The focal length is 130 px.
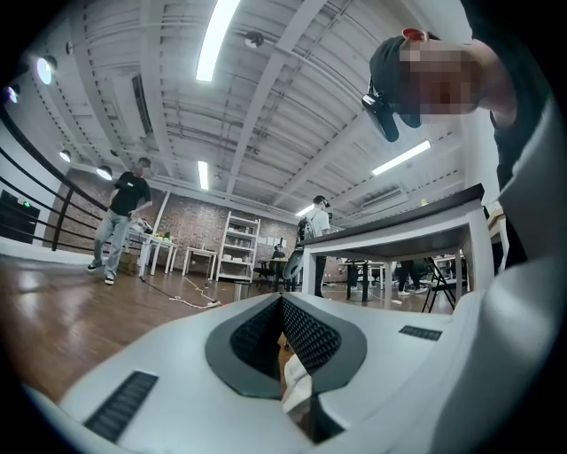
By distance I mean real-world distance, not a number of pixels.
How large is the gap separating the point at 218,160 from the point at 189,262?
10.610 ft

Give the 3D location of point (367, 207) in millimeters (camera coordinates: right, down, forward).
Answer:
(3031, -665, 4289)

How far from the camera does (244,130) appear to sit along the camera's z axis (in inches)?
81.42

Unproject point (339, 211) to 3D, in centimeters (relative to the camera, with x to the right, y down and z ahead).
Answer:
(251.3, -62.1, 556.2)

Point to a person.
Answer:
[120, 223]

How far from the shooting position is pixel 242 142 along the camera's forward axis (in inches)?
91.45

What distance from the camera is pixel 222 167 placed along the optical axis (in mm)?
3510

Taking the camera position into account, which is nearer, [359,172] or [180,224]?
[359,172]

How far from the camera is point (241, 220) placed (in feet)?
13.68

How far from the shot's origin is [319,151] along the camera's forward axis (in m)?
2.76

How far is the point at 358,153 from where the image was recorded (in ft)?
8.64

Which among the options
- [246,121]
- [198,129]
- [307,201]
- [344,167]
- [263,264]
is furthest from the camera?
[307,201]

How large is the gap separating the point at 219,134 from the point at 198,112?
657 mm

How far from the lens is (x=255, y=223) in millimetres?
4337

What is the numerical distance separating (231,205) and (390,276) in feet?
15.90

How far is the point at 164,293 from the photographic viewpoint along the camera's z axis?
4.512 feet

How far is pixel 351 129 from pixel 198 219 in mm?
4872

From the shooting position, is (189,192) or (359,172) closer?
(359,172)
